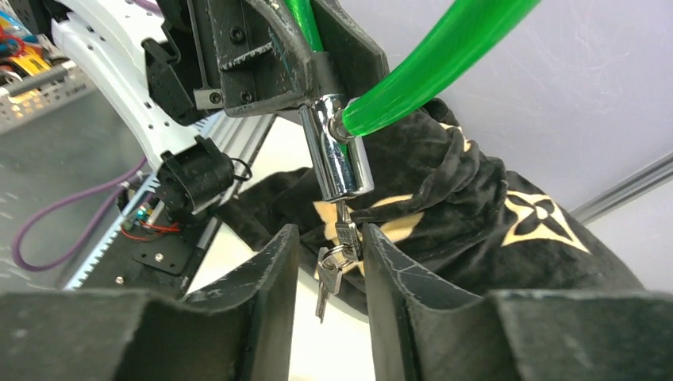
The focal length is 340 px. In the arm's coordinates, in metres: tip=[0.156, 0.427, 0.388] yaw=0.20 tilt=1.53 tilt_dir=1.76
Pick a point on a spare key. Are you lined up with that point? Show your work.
Spare key: at (325, 278)
Spot straight below the gripper: (331, 230)
Offset right in the image ~ 0.000 m
Offset up in the image ~ -0.019 m
Image right, in the arm's axes = (cos(yaw), sin(yaw)) = (cos(0.20), sin(0.20)) = (0.980, 0.199)
Image up, in the arm's axes = (-sin(yaw), cos(yaw)) = (-0.199, 0.980)
Move = offset right * image right + offset up * image up = 0.000 * (0.980, 0.199) + (-0.019) * (-0.199, 0.980) = (0.004, -0.019) m
New position = tip + move = (0.156, 0.427) + (0.004, -0.019) = (0.160, 0.408) m
Distance to move = sqrt(0.004**2 + (-0.019)**2) = 0.019 m
Lined up (within 0.02 m)? 0.019 < 0.02, so yes
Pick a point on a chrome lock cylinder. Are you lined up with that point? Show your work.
Chrome lock cylinder: at (340, 154)
Spot straight below the gripper: (331, 230)
Offset right in the image ~ -0.009 m, ignoring height (the point only appears right of the landing spot because of the viewpoint)
Offset up in the image ~ 0.011 m
Image right, in the arm's axes = (cos(yaw), sin(yaw)) = (cos(0.20), sin(0.20)) = (0.980, 0.199)
Image up, in the arm's axes = (-sin(yaw), cos(yaw)) = (-0.199, 0.980)
Move = offset right * image right + offset up * image up = -0.009 * (0.980, 0.199) + 0.011 * (-0.199, 0.980) = (-0.011, 0.009) m
New position = tip + move = (0.156, 0.427) + (-0.011, 0.009) = (0.145, 0.436) m
Distance to move = sqrt((-0.011)**2 + 0.009**2) = 0.014 m
Lined up (within 0.02 m)? 0.014 < 0.02, so yes
